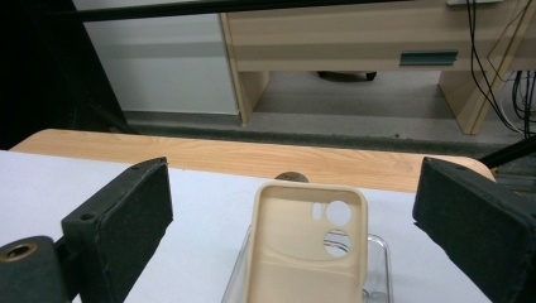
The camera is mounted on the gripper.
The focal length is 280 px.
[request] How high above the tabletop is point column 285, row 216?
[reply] 0.08 m
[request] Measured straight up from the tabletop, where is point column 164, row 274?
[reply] 0.00 m
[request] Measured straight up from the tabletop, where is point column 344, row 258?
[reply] 0.06 m
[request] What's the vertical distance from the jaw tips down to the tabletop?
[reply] 0.17 m
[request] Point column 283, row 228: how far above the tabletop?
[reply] 0.07 m
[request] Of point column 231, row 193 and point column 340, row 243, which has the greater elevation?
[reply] point column 340, row 243
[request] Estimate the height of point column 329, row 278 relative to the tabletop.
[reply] 0.06 m
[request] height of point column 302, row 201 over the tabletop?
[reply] 0.08 m
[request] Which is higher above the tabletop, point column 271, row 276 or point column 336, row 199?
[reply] point column 336, row 199
